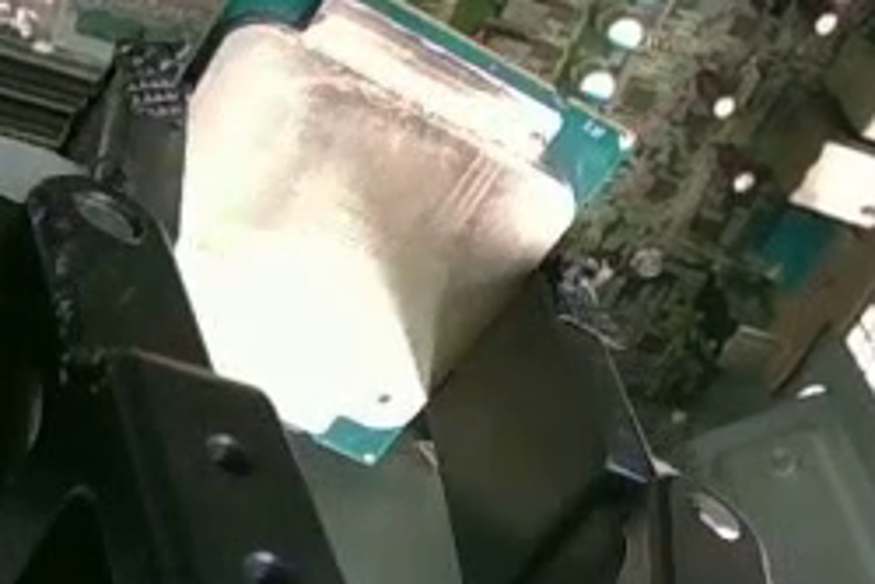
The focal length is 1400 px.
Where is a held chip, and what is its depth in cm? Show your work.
Location: (355, 225)
Edges: (187, 122), (499, 303)
Size in the image = sqrt((499 - 187)**2 + (303 - 122)**2) = 361 px
Real size ~ 4.0 cm
Distance = focal length * real size / size in the image = 1400 * 4.0 / 361 = 15.5 cm
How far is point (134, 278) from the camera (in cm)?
10.6
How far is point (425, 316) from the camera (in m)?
0.154
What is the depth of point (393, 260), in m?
0.150
